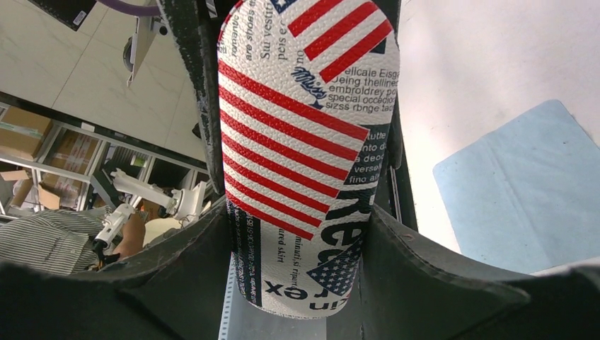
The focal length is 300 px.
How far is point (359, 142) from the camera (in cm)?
9.9
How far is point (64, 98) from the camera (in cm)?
225.1
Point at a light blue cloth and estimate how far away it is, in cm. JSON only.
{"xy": [519, 180], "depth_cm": 27.5}
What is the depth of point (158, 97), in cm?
264.0
